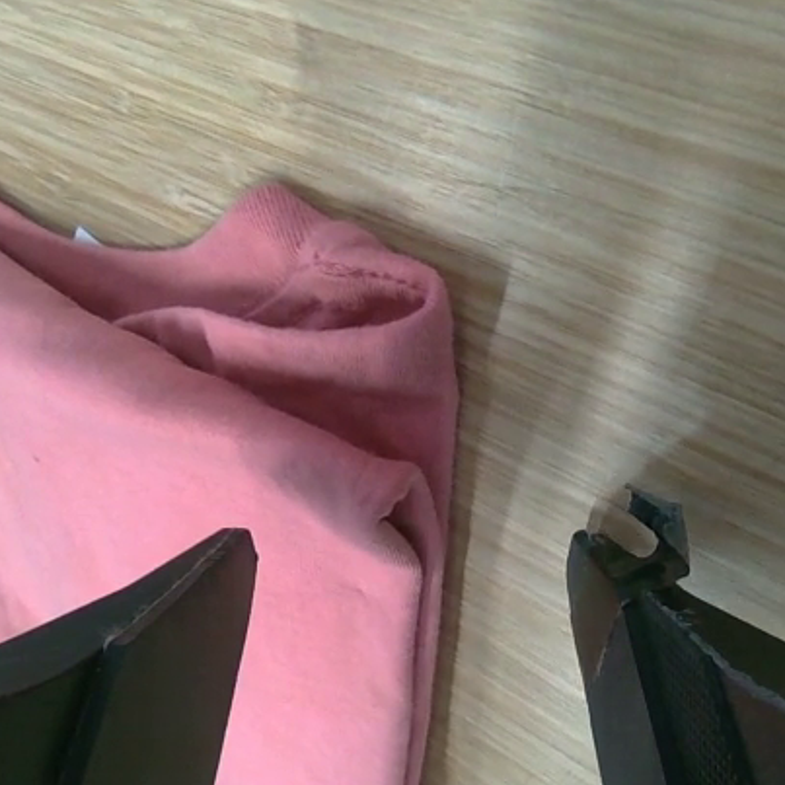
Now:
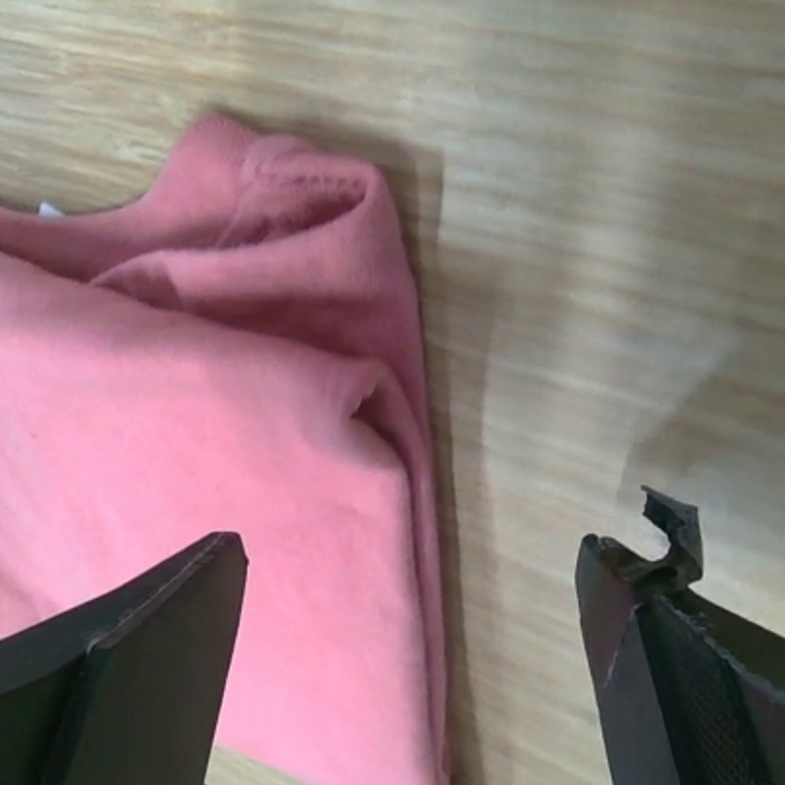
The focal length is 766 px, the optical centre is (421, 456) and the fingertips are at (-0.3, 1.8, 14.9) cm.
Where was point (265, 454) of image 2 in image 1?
[278, 525]
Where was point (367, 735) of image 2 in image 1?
out of view
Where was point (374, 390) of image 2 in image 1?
[405, 495]
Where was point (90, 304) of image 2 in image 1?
[118, 352]
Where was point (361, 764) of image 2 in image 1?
out of view
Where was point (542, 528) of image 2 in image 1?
[546, 635]
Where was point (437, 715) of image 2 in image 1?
out of view
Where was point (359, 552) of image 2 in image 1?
[358, 630]
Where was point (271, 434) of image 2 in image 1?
[288, 509]
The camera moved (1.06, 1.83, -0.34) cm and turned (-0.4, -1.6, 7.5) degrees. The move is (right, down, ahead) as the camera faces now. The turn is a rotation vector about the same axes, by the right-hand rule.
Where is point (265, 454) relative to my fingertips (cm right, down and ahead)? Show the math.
Match in image 1: (278, 525)
Lens distortion: small
With the camera's turn undone = (278, 525) rotated by (0.4, 1.6, -7.5) degrees = (310, 536)
Shift in y = 536 - 454 = 82 px
Pixels from centre = 536 - 456 = 80 px
Depth = (focal length · move down - pixels from centre · move ahead) / shift = (766 · 1.83 - 80 · (-0.34)) / 82 = (1401.78 - (-27.2)) / 82 = 1428.98 / 82 = 17.4 cm
Right of the camera = (x - centre x) · depth / focal length = (265 - 421) · 17.4 / 766 = -3.5 cm
Down from the camera = (y - centre y) · depth / focal length = (454 - 456) · 17.4 / 766 = 0.0 cm
Offset = (right, down, depth) - fingertips = (-3.5, 0.0, 17.4) - (-0.3, 1.8, 14.9) = (-3.2, -1.8, 2.5) cm
Would closing now pinch that exact spot? no
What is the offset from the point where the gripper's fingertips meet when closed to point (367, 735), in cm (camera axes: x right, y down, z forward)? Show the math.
Match in image 1: out of view, so can't triangulate
Depth ≈ 23.3 cm
Right of the camera = (x - centre x) · depth / focal length = (367 - 421) · 23.3 / 766 = -1.6 cm
Down from the camera = (y - centre y) · depth / focal length = (735 - 456) · 23.3 / 766 = 8.5 cm
Offset = (right, down, depth) - fingertips = (-1.6, 8.5, 23.3) - (-0.3, 1.8, 14.9) = (-1.3, 6.7, 8.4) cm
Would closing now pinch that exact spot? no
